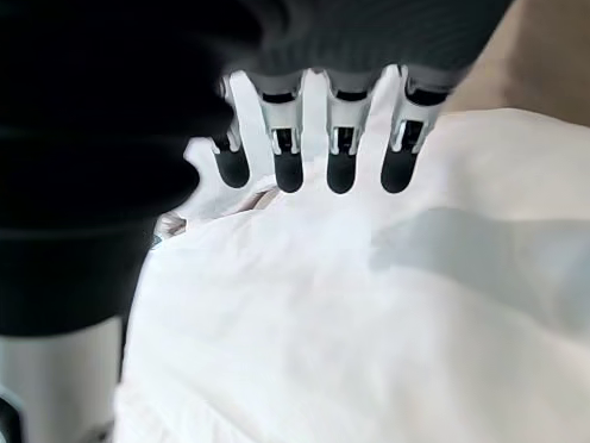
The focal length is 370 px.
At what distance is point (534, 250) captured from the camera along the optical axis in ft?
0.434

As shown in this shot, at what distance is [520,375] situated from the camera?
11.4 centimetres

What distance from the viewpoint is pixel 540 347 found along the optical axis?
11.5 centimetres

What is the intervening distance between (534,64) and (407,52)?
16.2cm

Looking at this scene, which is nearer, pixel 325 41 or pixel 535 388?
pixel 325 41

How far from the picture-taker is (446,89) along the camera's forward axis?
0.102 metres

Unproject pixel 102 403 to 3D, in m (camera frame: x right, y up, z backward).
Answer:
(-0.031, -0.029, -0.059)

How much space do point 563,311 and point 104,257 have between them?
0.129 metres

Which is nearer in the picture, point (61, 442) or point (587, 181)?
point (61, 442)

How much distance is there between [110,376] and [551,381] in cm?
11.9

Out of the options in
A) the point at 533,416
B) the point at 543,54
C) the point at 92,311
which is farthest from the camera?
the point at 543,54

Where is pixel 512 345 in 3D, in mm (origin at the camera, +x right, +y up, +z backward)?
(71, -41, -121)

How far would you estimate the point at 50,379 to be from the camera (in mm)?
50

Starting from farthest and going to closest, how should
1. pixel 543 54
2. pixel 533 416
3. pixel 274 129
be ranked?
pixel 543 54 > pixel 274 129 > pixel 533 416

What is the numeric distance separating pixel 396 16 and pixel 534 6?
197mm

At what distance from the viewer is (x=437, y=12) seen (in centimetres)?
6.3

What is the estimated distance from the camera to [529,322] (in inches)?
4.78

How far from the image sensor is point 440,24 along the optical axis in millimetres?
67

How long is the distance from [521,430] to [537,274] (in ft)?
0.167

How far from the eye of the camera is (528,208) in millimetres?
143

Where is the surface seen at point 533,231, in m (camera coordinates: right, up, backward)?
(0.086, -0.004, -0.136)

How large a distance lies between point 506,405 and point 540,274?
0.045 m
